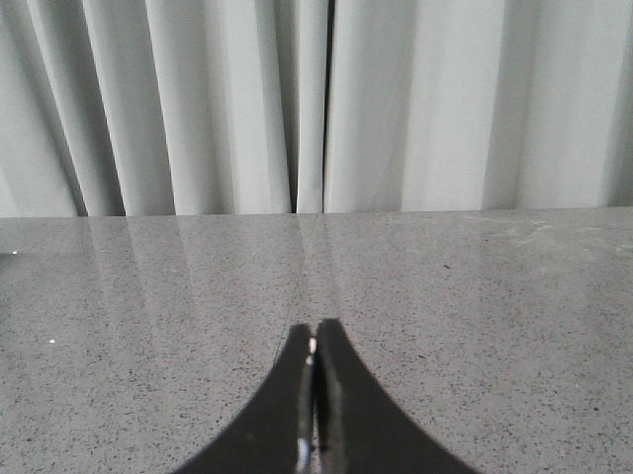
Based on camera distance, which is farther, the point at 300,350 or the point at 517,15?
the point at 517,15

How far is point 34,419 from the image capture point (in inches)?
14.34

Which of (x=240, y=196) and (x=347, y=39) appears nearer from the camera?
(x=347, y=39)

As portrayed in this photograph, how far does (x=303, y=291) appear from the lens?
0.52 meters

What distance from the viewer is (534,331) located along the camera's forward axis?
43.4 centimetres

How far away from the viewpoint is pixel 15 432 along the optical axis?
0.35 metres

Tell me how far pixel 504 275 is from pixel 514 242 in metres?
0.10

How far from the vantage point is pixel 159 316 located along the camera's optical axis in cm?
49.2

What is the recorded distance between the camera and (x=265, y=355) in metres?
0.42

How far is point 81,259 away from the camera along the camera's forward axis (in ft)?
2.10

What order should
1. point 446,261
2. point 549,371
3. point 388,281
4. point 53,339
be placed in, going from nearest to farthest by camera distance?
point 549,371 < point 53,339 < point 388,281 < point 446,261

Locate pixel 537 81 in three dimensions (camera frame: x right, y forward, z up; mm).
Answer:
(308, 674, 198)

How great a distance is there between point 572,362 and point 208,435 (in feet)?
0.94

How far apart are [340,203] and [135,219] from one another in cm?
32.5

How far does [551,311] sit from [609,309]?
0.176 feet

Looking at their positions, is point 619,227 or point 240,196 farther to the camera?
point 240,196

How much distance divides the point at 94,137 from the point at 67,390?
496mm

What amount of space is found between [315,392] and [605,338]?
1.379 feet

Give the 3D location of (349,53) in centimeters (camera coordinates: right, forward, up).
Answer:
(4.8, 65.3, 23.0)

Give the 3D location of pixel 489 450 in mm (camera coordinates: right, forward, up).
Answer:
(112, 314, -144)

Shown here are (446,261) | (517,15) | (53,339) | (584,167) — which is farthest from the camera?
(584,167)

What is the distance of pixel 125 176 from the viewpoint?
783 millimetres

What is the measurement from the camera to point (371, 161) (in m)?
0.73
